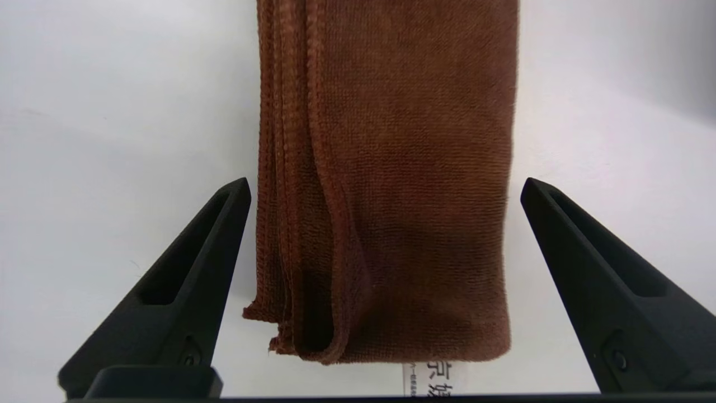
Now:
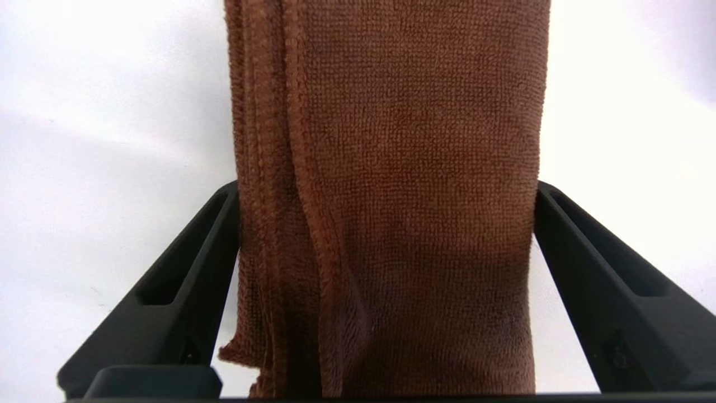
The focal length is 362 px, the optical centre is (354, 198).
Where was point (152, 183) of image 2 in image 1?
[182, 172]
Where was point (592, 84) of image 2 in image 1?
[562, 87]
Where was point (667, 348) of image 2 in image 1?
on the gripper
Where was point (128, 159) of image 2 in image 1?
[162, 150]
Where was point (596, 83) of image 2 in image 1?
[566, 86]
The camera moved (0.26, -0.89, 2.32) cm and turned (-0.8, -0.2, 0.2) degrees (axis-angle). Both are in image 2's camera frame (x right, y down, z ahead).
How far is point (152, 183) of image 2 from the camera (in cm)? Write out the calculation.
In image 1: (182, 172)
Lens distortion: small
Without the rotation = (182, 172) rotated by (0.8, 0.2, -0.2) degrees = (183, 168)
Parallax in x = 183 - 152 = 31 px
Pixels from centre = 183 - 354 = -171 px
Depth = (focal length * move right - pixels from centre * move ahead) / parallax = (362 * 0.26 - (-171) * 2.32) / 31 = (94.12 - (-396.72)) / 31 = 490.84 / 31 = 15.8 cm
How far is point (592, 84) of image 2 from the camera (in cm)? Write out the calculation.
In image 1: (562, 87)
Lens distortion: small
Without the rotation = (562, 87) rotated by (0.8, 0.2, -0.2) degrees = (564, 80)
Parallax in x = 564 - 592 = -28 px
Pixels from centre = 564 - 354 = 210 px
Depth = (focal length * move right - pixels from centre * move ahead) / parallax = (362 * 0.26 - 210 * 2.32) / (-28) = (94.12 - 487.2) / (-28) = -393.08 / (-28) = 14.0 cm
